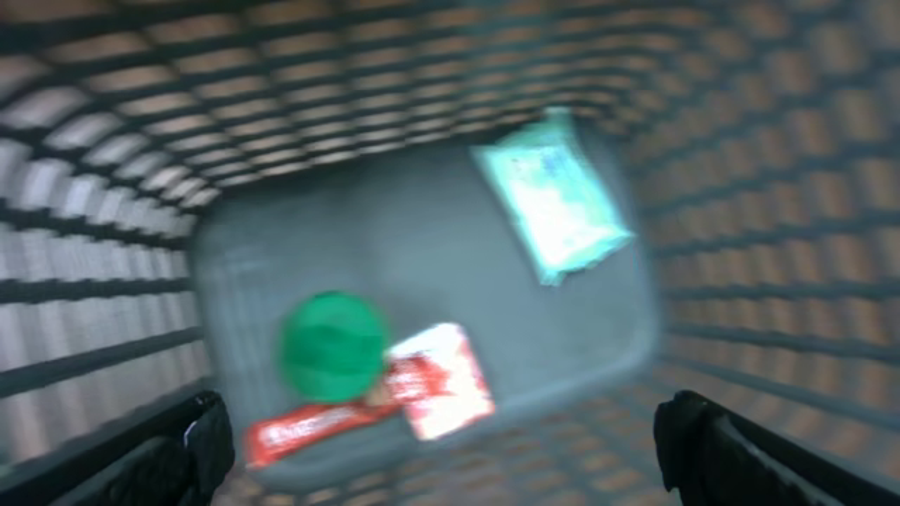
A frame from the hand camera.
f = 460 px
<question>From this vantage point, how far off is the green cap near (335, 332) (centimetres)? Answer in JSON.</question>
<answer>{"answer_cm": 27.2}</answer>
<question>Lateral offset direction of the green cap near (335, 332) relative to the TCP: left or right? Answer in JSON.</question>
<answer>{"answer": "left"}</answer>
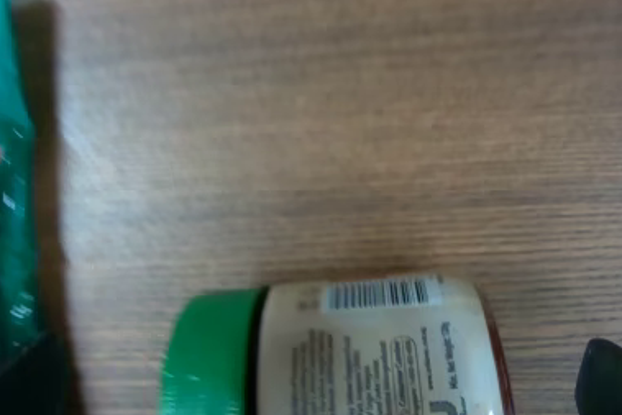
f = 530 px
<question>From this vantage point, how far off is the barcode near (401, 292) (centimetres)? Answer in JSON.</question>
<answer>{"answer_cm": 14.0}</answer>
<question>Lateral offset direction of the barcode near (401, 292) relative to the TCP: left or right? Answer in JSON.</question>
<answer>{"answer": "right"}</answer>
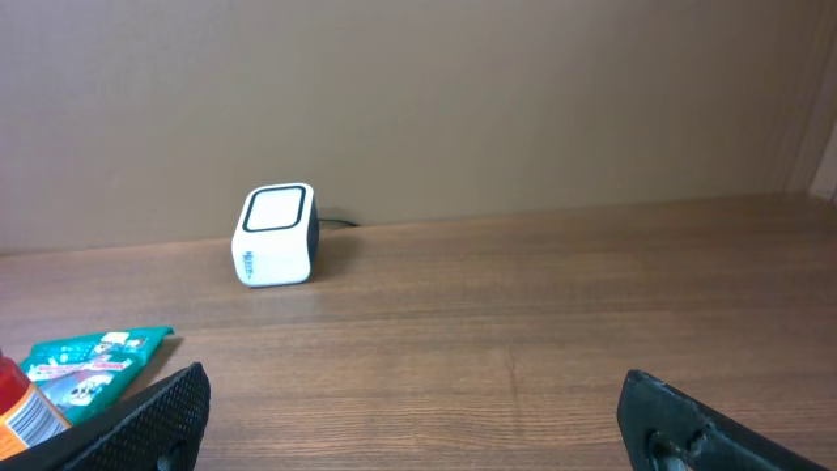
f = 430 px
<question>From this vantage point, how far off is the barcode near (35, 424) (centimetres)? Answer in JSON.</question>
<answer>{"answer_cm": 21.1}</answer>
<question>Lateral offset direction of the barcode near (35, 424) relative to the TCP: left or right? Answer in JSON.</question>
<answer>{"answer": "left"}</answer>
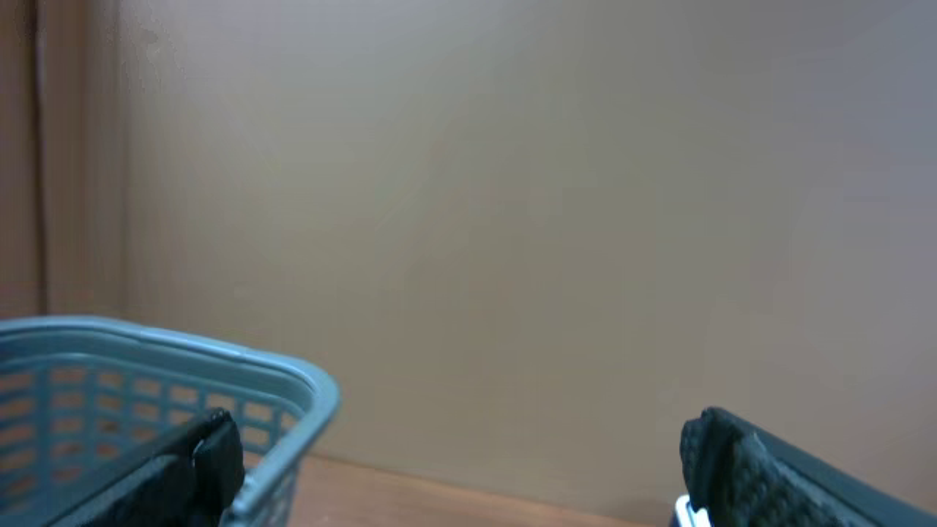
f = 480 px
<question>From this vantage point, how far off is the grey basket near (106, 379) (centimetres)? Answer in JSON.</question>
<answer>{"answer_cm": 40.6}</answer>
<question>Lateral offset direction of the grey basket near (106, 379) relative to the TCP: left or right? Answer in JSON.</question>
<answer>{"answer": "left"}</answer>
